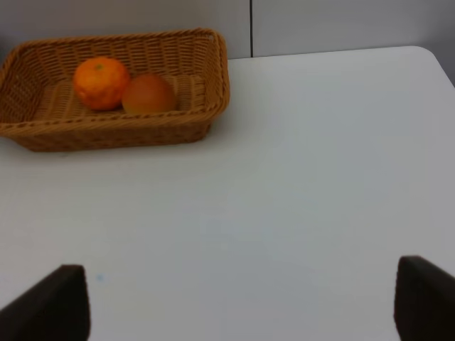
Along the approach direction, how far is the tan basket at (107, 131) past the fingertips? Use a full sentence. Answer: Moving straight along its axis, the tool tip reaches the level of the tan basket at (107, 131) after 390 millimeters.
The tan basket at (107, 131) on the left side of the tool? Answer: yes
